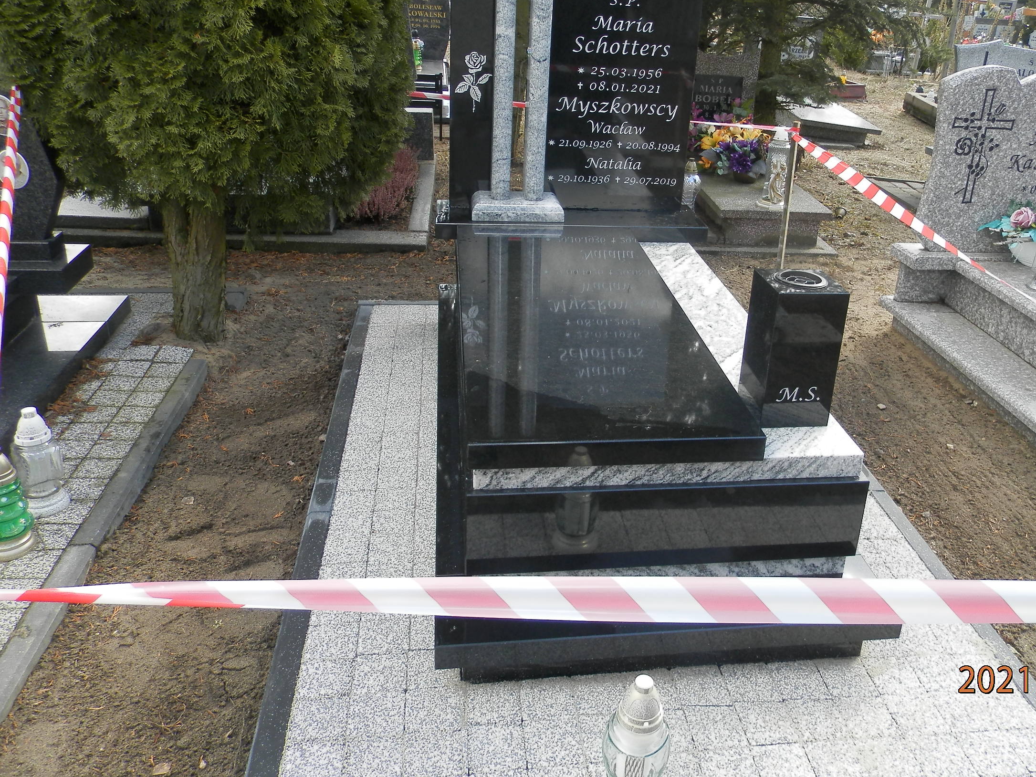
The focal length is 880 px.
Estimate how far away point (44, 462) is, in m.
2.063
